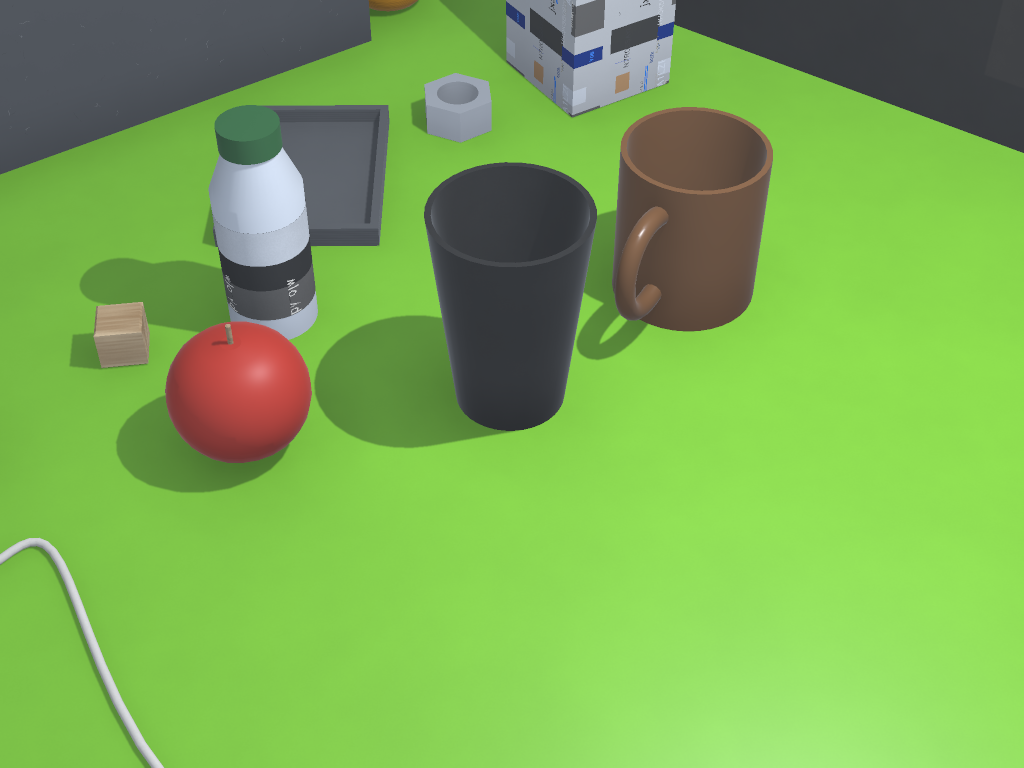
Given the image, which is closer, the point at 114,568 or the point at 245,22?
the point at 114,568

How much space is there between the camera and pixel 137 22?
852 mm

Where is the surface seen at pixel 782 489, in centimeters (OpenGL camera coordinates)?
(12.4, -4.8, -67.9)

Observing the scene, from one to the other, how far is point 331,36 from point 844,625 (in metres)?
0.519

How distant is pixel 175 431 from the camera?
70.5cm

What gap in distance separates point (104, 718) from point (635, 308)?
1.009ft

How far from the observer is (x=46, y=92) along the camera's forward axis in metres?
0.843

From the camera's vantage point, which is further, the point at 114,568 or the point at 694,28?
the point at 694,28

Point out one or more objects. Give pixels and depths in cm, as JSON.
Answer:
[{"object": "cup", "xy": [510, 303], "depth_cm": 63.9}, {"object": "nut", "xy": [458, 107], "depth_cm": 87.0}]

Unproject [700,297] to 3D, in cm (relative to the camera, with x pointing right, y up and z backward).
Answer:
(9.4, 4.3, -74.3)

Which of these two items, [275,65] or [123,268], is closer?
[123,268]

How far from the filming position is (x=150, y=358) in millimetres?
742

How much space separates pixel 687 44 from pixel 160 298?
39.1 centimetres

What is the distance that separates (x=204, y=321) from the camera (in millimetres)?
763

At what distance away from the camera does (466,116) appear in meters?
0.869

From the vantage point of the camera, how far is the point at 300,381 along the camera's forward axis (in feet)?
2.193

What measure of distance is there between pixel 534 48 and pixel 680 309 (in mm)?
240

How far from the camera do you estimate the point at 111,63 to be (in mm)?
857
